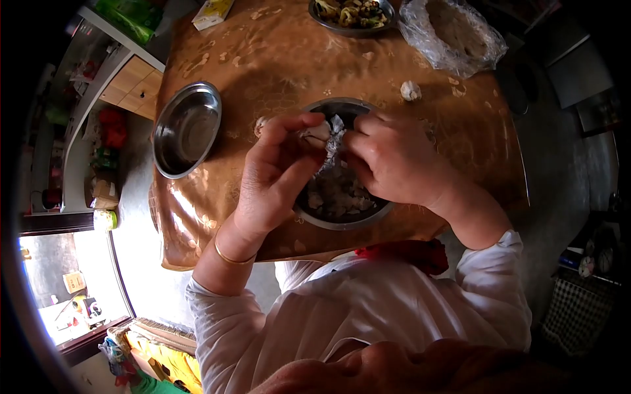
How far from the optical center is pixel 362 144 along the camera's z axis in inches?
7.51

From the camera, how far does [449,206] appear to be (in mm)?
192

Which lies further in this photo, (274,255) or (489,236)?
(274,255)

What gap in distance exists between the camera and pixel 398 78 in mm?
293

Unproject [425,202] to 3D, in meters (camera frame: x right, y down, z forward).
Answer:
(0.104, 0.006, 0.194)

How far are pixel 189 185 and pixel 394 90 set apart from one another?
409 millimetres

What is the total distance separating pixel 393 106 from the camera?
292 millimetres

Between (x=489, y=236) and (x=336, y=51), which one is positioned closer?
(x=489, y=236)

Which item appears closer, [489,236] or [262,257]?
[489,236]

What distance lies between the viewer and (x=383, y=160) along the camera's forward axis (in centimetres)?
18.1

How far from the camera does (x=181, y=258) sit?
1.070 ft

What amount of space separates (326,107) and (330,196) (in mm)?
134

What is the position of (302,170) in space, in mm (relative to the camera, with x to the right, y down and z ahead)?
(-22, -24, 181)

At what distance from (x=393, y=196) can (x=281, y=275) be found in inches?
18.49

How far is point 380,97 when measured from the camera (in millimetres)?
294

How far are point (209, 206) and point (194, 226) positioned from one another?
0.180ft

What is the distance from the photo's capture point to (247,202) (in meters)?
0.181

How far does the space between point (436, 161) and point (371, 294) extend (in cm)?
21.2

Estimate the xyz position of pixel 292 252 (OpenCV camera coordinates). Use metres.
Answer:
(-0.053, 0.086, 0.302)

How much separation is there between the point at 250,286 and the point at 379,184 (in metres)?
1.089

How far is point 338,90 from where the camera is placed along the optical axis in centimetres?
29.9
